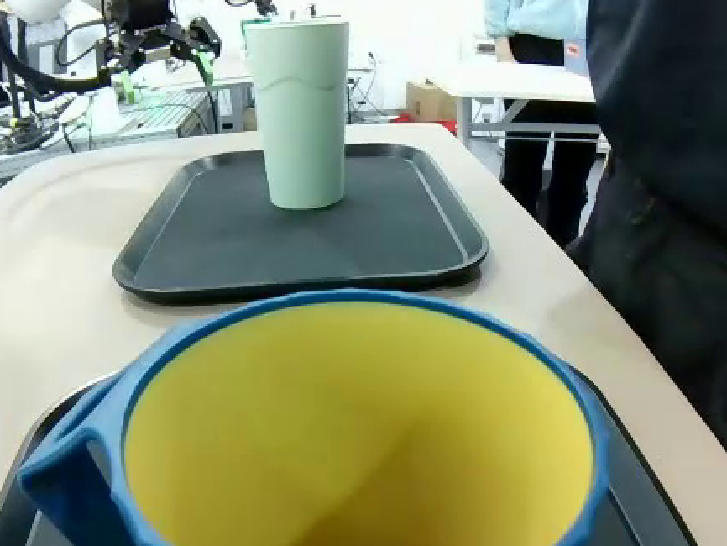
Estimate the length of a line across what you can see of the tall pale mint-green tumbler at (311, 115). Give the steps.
Actual size ≈ 7.3 cm
Edges: (257, 115), (345, 115)
Size in the image = 345 - 257 = 88 px
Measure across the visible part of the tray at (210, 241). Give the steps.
Actual size ≈ 26.6 cm
Edges: (134, 233), (467, 211)
Size in the image = sqrt((467 - 134)^2 + (233 - 211)^2) = 334 px
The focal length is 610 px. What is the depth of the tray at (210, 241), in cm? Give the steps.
Depth = focal length * actual size / size in the image = 610 * 26.6 / 334 = 48.6 cm
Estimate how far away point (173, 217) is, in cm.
51.5
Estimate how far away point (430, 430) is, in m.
0.126
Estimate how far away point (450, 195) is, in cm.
50.4
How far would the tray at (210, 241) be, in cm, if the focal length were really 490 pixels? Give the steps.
Depth = focal length * actual size / size in the image = 490 * 26.6 / 334 = 39.0 cm
